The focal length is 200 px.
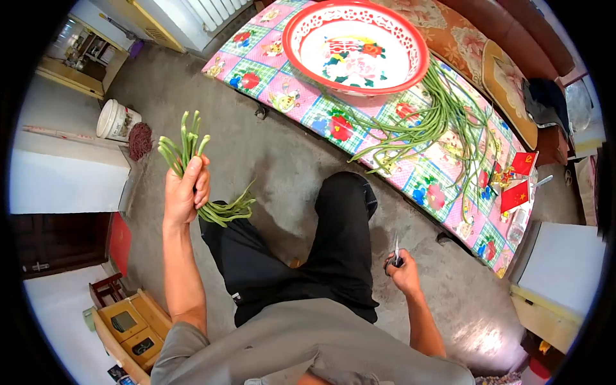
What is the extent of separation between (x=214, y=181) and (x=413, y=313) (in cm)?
109.1

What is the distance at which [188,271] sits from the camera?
0.317 m

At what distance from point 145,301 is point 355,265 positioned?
1.667 metres

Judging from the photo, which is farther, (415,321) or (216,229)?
(216,229)

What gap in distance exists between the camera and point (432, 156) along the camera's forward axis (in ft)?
1.407

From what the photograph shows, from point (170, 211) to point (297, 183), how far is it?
0.714 m

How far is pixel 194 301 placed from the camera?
31.3 centimetres

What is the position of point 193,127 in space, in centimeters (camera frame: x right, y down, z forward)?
(-17.4, -9.7, 24.2)

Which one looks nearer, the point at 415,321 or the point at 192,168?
the point at 192,168

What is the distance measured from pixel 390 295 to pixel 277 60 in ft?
3.817

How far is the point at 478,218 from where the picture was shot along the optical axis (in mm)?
408

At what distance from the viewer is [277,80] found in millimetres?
468

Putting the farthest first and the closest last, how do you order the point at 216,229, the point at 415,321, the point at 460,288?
the point at 460,288 → the point at 216,229 → the point at 415,321

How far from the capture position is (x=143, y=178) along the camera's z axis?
1.043 metres

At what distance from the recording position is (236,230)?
53.9 centimetres

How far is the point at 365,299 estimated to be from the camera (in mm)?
457

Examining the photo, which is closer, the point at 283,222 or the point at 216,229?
the point at 216,229

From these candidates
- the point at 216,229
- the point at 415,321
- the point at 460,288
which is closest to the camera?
the point at 415,321

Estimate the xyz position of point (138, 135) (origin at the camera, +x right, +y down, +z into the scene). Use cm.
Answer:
(-125.2, -41.9, 96.2)

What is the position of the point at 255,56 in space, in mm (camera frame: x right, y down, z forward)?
(-171, -415, 477)

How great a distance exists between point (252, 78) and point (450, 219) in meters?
0.661

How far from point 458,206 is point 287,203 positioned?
742 millimetres

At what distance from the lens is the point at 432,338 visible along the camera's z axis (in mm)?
308
